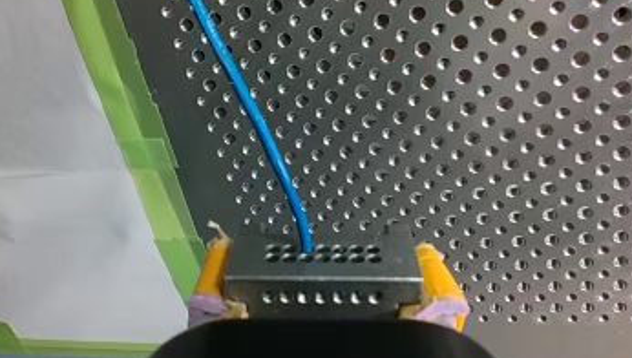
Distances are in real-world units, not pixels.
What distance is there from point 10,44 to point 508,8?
1.106 ft

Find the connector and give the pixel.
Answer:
[324, 282]

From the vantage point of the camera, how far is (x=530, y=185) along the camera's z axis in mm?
341

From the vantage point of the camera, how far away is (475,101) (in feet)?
1.055

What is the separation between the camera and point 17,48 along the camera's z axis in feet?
1.293

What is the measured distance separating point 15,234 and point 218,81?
30.0cm

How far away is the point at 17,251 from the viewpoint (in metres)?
0.535

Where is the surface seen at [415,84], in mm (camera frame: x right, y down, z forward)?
(59, -56, 325)

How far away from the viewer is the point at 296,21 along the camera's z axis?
326 mm

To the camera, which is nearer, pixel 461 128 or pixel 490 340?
pixel 461 128

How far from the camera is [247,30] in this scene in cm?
33.4

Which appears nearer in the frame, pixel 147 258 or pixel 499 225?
pixel 499 225

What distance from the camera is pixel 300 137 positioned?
0.365 metres

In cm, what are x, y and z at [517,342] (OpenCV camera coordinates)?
(15.1, 12.2, 41.3)

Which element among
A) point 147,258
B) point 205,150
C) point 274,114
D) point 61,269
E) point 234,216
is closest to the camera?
point 274,114

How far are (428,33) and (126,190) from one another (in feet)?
0.861

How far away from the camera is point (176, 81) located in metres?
0.366

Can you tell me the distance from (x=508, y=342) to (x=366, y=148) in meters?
0.191
